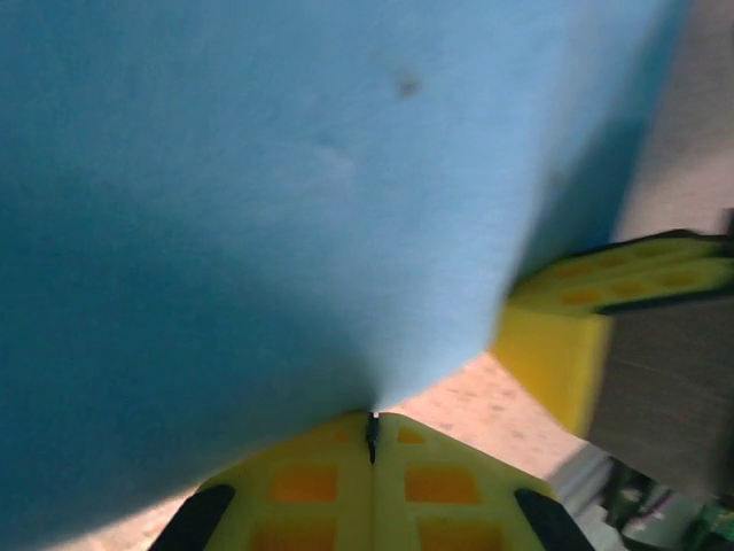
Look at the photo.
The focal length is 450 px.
### Where along the depth axis is point <90, 445>, counting from the camera?
A) 3.1 inches
B) 5.4 inches
A

### what's the real distance point <284, 315> to point <5, 271>
A) 7.2 inches
B) 3.7 inches
C) 1.0 inches
D) 1.9 inches
D

### Can you tell if point <361, 177> is more than 2 inches away from the camera?
A) No
B) Yes
B

### how far point <90, 445> from point <14, 377>
Answer in inches.
0.7 inches

